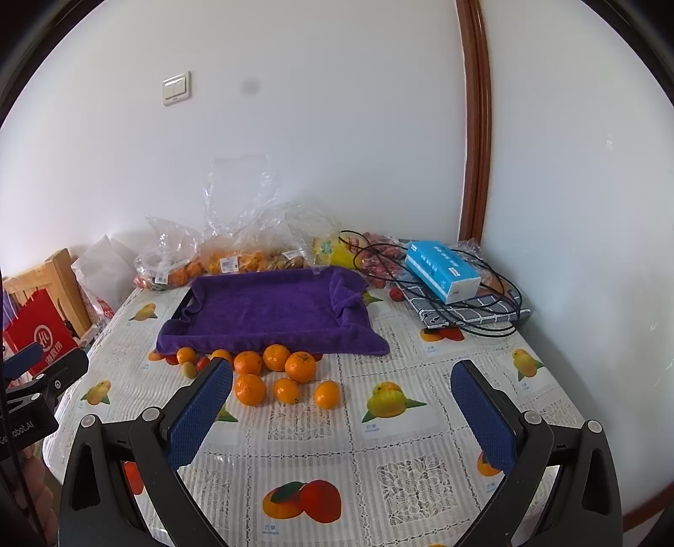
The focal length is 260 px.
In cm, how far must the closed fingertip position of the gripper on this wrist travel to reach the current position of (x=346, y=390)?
22.9

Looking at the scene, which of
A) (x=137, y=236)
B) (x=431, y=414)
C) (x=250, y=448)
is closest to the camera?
(x=250, y=448)

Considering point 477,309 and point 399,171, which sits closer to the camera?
point 477,309

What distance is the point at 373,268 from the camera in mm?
560

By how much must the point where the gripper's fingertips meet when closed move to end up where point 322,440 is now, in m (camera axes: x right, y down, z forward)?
(-0.023, 0.143, 0.133)

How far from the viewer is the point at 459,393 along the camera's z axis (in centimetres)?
9.5

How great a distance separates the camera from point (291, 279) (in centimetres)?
55.4

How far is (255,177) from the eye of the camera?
1.677 feet

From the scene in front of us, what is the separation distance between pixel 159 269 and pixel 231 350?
333 mm

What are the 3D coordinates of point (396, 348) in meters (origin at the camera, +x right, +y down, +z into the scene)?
(0.086, 0.099, 0.397)

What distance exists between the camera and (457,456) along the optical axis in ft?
0.756

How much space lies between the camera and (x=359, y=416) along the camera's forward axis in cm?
29.4

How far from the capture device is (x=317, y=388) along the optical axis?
312 millimetres

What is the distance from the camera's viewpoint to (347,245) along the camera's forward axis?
63.0cm

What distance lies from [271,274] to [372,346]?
27.8 cm

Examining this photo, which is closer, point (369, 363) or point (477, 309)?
point (369, 363)

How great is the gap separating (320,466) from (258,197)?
51.7 cm

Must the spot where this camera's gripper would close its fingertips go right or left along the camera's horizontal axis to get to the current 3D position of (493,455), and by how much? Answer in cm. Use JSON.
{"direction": "right", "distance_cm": 5.0}

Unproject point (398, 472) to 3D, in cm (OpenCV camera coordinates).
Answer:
(6.2, 20.3, 22.4)

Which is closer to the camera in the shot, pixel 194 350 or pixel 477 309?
pixel 194 350

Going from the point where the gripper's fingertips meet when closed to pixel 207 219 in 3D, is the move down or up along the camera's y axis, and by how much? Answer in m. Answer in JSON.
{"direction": "up", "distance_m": 0.166}

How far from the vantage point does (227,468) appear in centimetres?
22.2

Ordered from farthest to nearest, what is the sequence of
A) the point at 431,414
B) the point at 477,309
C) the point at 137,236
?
the point at 137,236, the point at 477,309, the point at 431,414

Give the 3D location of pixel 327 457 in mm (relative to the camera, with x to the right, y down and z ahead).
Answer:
(-16, 192, 246)

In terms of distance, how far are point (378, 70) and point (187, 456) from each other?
745 mm

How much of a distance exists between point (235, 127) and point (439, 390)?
0.710m

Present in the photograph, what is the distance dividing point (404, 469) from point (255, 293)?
439 mm
